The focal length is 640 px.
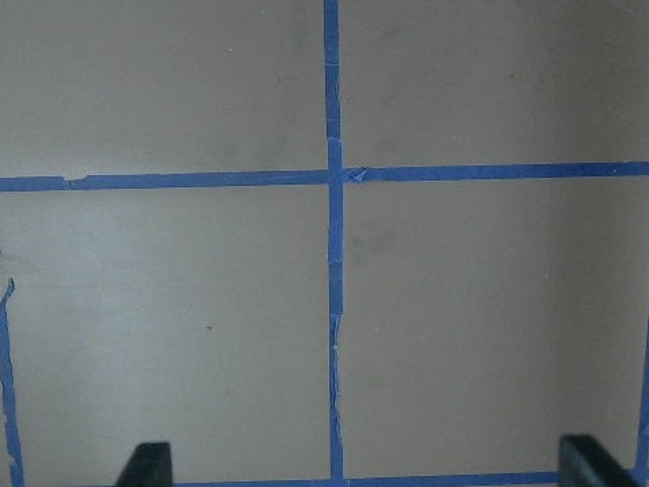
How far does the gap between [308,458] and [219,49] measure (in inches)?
12.22

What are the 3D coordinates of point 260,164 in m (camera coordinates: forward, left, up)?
(0.445, 0.045, 0.055)

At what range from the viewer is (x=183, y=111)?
1.428ft

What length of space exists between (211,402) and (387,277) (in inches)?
6.42

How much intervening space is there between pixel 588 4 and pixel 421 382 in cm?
29.3

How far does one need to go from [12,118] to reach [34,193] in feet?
0.175

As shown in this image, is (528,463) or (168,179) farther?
(528,463)

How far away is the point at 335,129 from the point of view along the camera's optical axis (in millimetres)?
442

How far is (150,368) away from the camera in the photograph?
0.474m

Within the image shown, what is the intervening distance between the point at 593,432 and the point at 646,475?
0.059m

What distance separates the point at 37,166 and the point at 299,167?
18.3 cm

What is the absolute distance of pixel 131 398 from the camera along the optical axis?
479mm

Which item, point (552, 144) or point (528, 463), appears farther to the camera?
point (528, 463)

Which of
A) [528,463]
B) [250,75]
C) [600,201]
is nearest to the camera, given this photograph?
[250,75]

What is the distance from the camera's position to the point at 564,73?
43.9cm

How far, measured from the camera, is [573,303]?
0.476 metres

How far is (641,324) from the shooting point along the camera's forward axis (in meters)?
0.481

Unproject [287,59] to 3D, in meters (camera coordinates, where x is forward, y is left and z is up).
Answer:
(0.430, 0.025, 0.126)

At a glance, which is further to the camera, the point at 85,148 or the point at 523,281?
the point at 523,281

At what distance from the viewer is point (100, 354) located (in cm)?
47.0

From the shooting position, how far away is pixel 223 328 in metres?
0.470

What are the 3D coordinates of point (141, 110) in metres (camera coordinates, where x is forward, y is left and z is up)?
(0.434, 0.126, 0.092)

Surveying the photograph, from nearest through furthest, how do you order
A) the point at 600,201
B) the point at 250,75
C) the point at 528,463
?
the point at 250,75 < the point at 600,201 < the point at 528,463
